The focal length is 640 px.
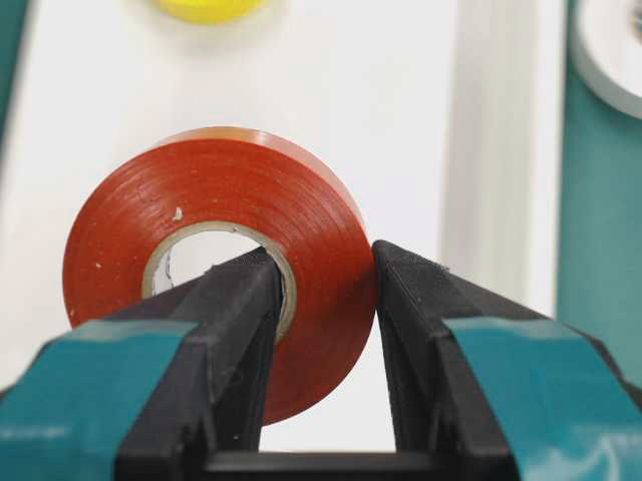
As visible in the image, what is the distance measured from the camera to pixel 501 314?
107mm

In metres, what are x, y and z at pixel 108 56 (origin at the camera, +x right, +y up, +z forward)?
(-0.094, 0.084, 0.296)

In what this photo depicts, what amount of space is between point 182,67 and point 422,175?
0.12 metres

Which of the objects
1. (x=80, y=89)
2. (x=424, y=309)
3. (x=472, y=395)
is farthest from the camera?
(x=80, y=89)

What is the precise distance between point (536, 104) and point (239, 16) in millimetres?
142

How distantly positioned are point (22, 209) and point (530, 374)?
0.24 m

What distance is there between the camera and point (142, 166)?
13.4 cm

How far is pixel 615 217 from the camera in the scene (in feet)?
0.86

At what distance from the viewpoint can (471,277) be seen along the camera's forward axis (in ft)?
0.85

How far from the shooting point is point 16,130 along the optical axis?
28.3cm

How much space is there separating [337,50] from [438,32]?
4.6cm

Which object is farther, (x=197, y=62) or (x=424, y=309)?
(x=197, y=62)

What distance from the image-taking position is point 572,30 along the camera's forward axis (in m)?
0.28

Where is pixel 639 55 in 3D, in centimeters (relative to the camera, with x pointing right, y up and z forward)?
(13.6, 7.5, 26.1)

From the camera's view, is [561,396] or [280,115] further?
[280,115]

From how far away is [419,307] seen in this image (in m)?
0.11

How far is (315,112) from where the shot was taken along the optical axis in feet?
0.94
